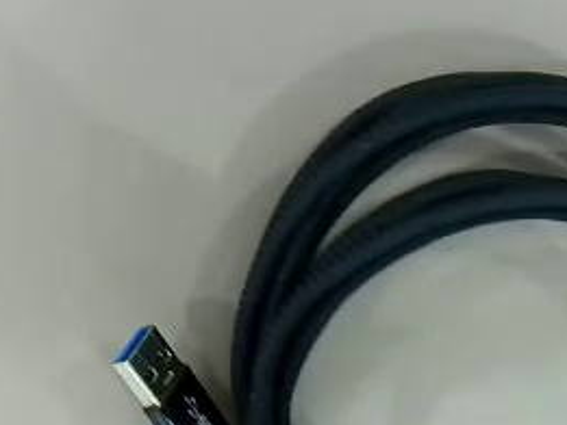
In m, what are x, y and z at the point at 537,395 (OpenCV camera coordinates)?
(0.063, 0.044, 0.183)

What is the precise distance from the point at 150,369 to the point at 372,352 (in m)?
0.052

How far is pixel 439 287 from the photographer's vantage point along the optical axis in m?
0.174

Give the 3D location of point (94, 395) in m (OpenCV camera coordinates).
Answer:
(-0.041, 0.040, 0.165)

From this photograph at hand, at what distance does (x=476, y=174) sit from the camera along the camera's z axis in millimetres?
164

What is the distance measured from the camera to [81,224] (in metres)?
0.158

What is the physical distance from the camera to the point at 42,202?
156 mm

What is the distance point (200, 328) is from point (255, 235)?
23 mm

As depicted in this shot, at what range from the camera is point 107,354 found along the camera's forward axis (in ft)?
0.538

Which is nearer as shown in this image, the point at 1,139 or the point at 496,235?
the point at 1,139

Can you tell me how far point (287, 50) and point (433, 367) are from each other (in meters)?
0.078

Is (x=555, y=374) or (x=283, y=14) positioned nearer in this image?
(x=283, y=14)

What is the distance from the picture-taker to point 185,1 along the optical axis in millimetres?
154

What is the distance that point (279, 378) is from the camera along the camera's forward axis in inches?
6.18

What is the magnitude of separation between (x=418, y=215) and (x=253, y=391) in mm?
49

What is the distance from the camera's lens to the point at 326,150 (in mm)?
157
